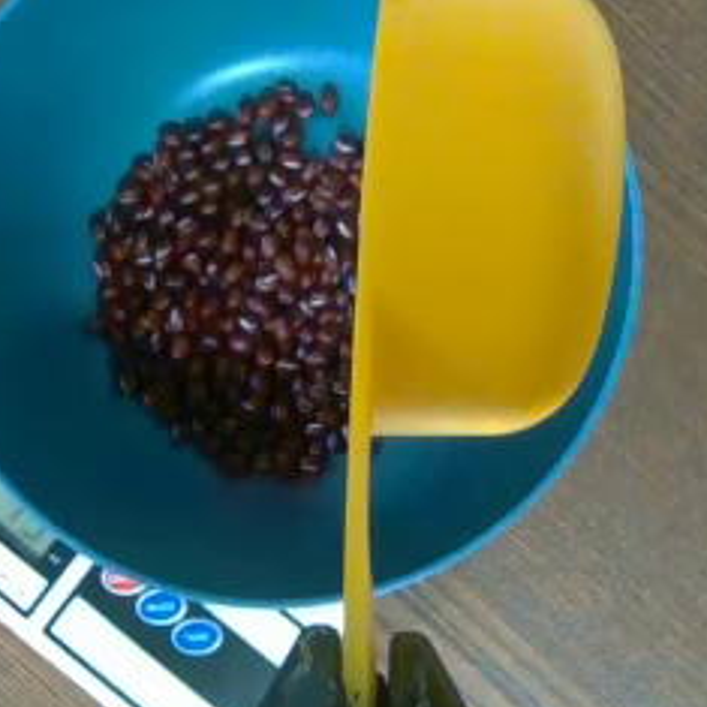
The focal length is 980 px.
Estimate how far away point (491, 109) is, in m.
0.111
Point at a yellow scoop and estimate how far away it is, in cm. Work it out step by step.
Position in the image: (494, 121)
Edges: (356, 333), (590, 351)
Size in the image = √((590 − 356)² + (351 − 333)²) = 235 px
Actual size ≈ 2.7 cm
Distance = focal length × actual size ÷ size in the image = 980 × 2.7 ÷ 235 = 11.3 cm
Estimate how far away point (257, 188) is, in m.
0.286
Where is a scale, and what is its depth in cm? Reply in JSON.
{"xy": [175, 657], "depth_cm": 30.4}
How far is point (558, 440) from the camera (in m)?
0.227
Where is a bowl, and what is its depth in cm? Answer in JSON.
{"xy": [209, 1], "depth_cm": 26.4}
